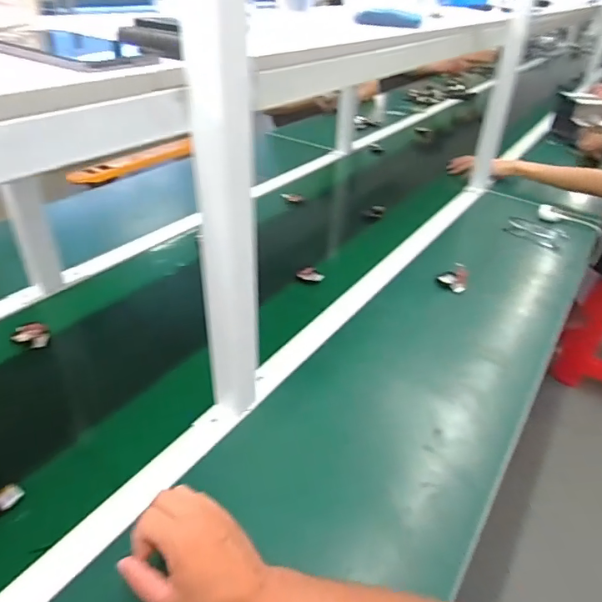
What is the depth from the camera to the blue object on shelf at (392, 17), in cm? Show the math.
Edges: (354, 15), (422, 21)
Physical span across the line of sight ≈ 11.0 cm
Apparent span = √((422 − 354)² + (21 − 15)²) = 68 px
Focal length ≈ 470 px
Distance from the camera = focal length × physical span / apparent span = 470 × 11.0 / 68 = 76.0 cm
